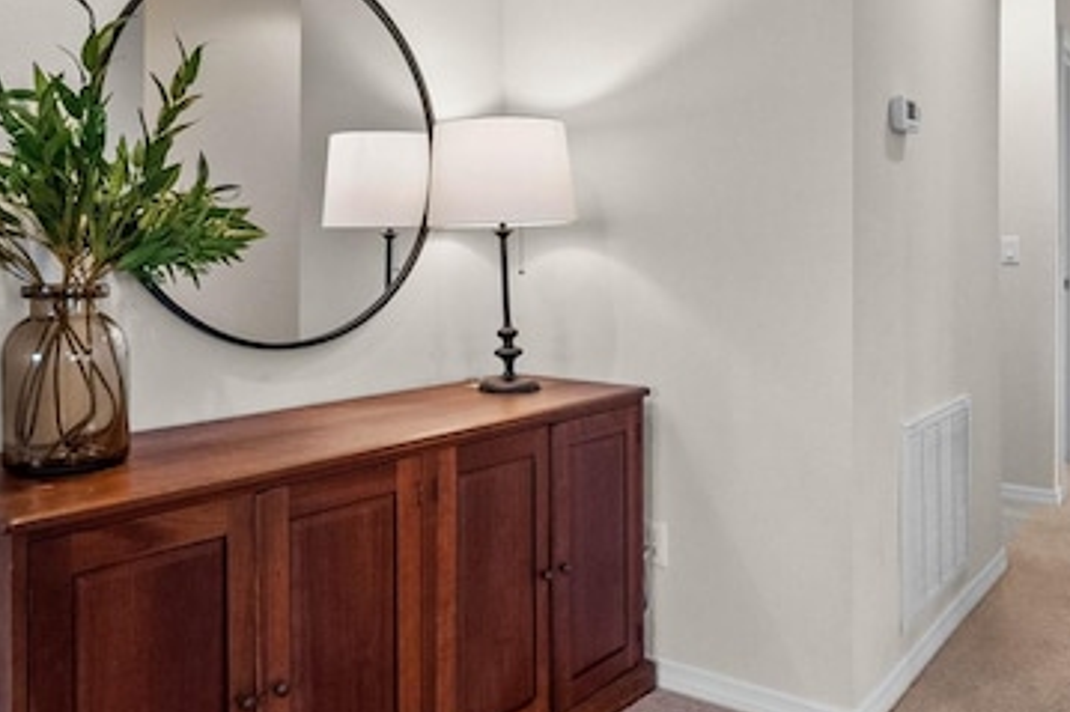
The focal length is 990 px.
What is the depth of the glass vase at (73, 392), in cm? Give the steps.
Endpoints: (53, 285), (53, 475)
Physical size ~ 30.5 cm
Size in the image = 475 - 285 = 190 px
Distance = focal length * physical size / size in the image = 990 * 30.5 / 190 = 158.9 cm
